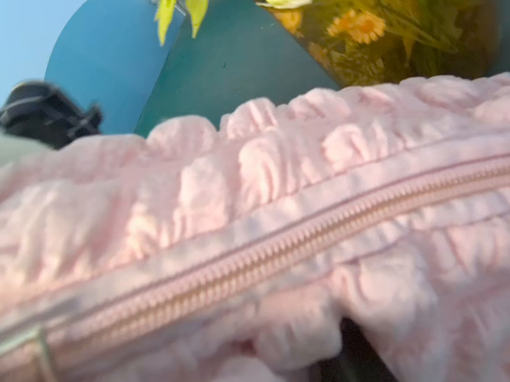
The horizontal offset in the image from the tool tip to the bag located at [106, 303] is 26 mm left.
